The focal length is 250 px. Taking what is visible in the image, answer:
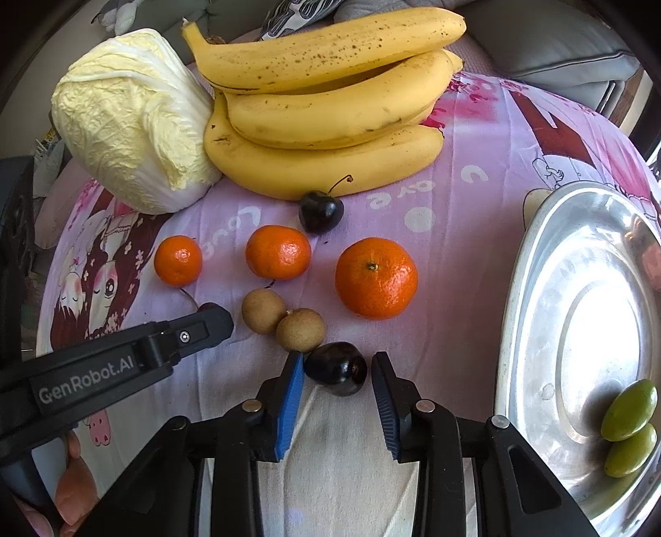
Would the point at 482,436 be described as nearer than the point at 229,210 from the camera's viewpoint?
Yes

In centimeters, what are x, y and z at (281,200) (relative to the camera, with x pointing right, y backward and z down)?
(-4.2, -18.6, -7.1)

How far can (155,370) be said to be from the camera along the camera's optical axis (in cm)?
9.3

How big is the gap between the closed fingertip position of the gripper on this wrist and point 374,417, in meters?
0.041

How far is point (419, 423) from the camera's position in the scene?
75 mm

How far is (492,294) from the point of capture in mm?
134

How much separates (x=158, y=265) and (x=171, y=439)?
0.468 feet

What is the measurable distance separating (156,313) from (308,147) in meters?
0.184

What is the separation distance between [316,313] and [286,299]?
2.9 cm

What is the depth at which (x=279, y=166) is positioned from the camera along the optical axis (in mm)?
160

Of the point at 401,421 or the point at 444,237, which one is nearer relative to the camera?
the point at 401,421

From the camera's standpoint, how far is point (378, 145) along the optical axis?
15.4cm

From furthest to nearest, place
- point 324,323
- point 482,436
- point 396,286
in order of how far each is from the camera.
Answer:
point 324,323, point 396,286, point 482,436

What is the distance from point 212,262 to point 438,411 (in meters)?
0.182

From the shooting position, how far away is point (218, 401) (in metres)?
0.152

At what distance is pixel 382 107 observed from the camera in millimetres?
124

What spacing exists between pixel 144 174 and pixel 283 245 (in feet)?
0.409

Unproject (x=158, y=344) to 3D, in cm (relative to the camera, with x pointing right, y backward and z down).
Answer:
(-8.3, -9.6, 2.5)

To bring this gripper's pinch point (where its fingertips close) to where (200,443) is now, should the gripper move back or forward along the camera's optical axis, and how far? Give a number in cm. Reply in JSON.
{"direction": "back", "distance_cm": 6.4}

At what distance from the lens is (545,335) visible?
11.9cm

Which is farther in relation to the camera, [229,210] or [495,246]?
[229,210]

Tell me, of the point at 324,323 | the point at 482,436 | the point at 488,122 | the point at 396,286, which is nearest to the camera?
the point at 482,436

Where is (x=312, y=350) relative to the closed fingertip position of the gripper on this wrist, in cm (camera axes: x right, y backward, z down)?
(-1.4, -0.8, -0.4)

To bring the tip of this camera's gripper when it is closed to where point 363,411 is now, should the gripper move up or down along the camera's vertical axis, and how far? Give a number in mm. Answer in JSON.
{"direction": "down", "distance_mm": 32}

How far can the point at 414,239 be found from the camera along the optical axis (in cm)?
15.3

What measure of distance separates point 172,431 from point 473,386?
5.81 inches

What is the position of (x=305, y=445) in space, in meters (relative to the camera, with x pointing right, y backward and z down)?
(-0.018, -0.133, 0.094)
